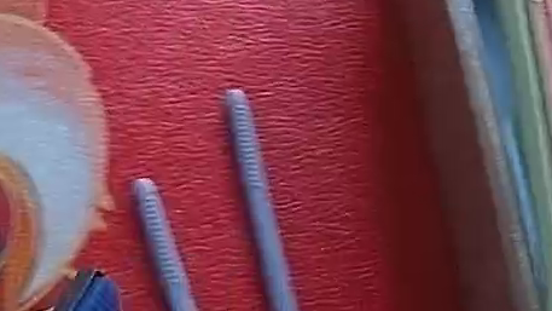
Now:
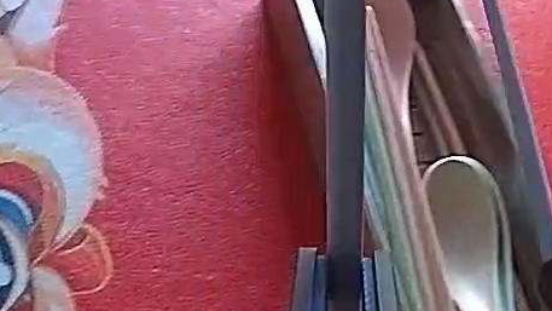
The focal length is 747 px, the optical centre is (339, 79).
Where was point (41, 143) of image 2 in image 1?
[12, 137]
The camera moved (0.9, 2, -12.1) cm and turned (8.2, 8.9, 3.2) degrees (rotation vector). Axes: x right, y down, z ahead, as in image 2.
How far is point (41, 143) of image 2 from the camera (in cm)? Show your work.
Same point in image 1: (12, 137)
Lens distortion: too large to triangulate
Depth ~ 28.7 cm
